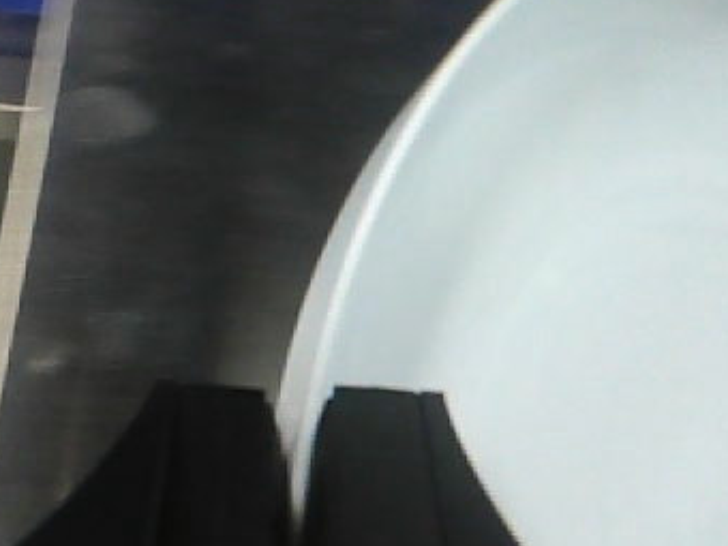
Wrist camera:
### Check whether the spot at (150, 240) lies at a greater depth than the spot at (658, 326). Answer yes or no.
yes

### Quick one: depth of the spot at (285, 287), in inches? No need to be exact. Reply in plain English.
The depth is 10 inches.

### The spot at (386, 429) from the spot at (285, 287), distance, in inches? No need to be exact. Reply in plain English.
Best guess: 6 inches.

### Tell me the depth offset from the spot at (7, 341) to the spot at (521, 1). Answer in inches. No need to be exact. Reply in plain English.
Just about -4 inches.

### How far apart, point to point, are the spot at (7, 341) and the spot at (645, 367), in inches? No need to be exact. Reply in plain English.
Roughly 6 inches.

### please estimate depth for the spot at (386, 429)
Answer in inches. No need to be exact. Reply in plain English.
It's about 4 inches away.

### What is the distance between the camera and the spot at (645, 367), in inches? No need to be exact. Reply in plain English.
About 7 inches from the camera.

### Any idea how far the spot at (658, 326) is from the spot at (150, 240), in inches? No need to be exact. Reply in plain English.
That's roughly 5 inches.

